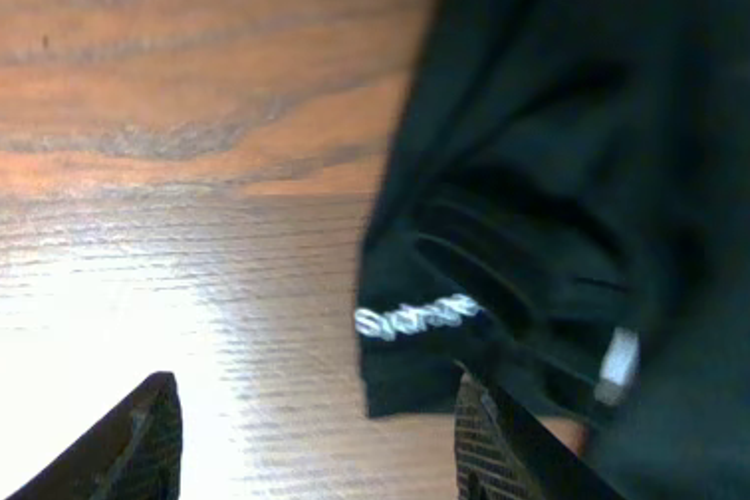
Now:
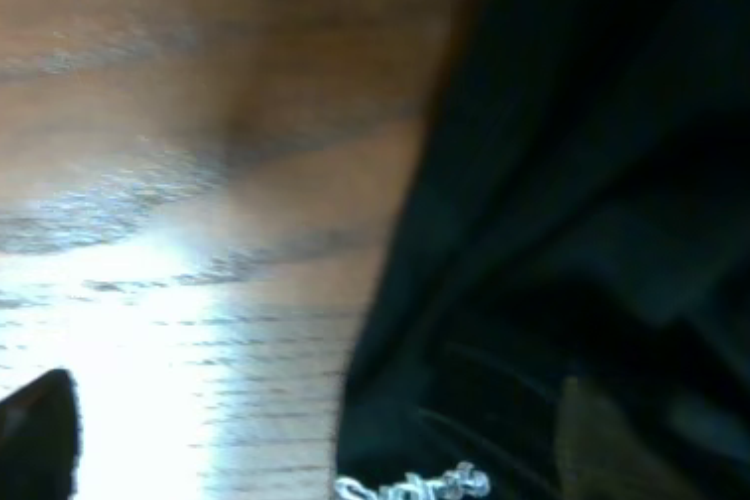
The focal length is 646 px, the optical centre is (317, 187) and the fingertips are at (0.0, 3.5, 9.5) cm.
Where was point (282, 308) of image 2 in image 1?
[319, 197]
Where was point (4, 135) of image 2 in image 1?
[150, 84]
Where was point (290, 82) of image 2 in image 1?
[326, 50]
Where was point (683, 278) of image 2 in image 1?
[564, 164]
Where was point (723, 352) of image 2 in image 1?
[591, 210]
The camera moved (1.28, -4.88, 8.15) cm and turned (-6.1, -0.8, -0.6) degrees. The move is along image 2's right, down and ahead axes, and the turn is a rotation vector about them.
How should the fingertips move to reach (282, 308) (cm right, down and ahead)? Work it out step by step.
In image 1: (319, 197)
Lens distortion: small
With the camera's turn undone = (319, 197) rotated by (6.1, 0.8, 0.6) degrees = (328, 128)
Disparity in y = 128 − 308 = -180 px
Pixels from centre = 128 − 187 = -59 px
Depth = (focal length × move down − pixels from centre × move ahead) / disparity = (646 × (-4.88) − (-59) × 8.15) / (-180) = (-3152.48 − (-480.85)) / (-180) = -2671.63 / (-180) = 14.8 cm
Right of the camera = (x − centre x) × depth / focal length = (282 − 317) × 14.8 / 646 = -0.8 cm
Down from the camera = (y − centre y) × depth / focal length = (308 − 187) × 14.8 / 646 = 2.8 cm
From the fingertips = (right, down, depth) − fingertips = (-0.8, 2.8, 14.8) − (0.0, 3.5, 9.5) = (-0.8, -0.7, 5.3) cm
Is that point where the fingertips would close? no
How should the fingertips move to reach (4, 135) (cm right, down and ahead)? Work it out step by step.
In image 1: (150, 84)
Lens distortion: small
With the camera's turn undone = (150, 84) rotated by (6.1, 0.8, 0.6) degrees = (157, 11)
Disparity in x = 157 − 4 = 153 px
Pixels from centre = 157 − 317 = -160 px
Depth = (focal length × move right − pixels from centre × move ahead) / disparity = (646 × 1.28 − (-160) × 8.15) / 153 = (826.88 − (-1304)) / 153 = 2130.88 / 153 = 13.9 cm
Right of the camera = (x − centre x) × depth / focal length = (4 − 317) × 13.9 / 646 = -6.7 cm
Down from the camera = (y − centre y) × depth / focal length = (135 − 187) × 13.9 / 646 = -1.1 cm
From the fingertips = (right, down, depth) − fingertips = (-6.7, -1.1, 13.9) − (0.0, 3.5, 9.5) = (-6.7, -4.6, 4.4) cm
Is that point where the fingertips would close? no
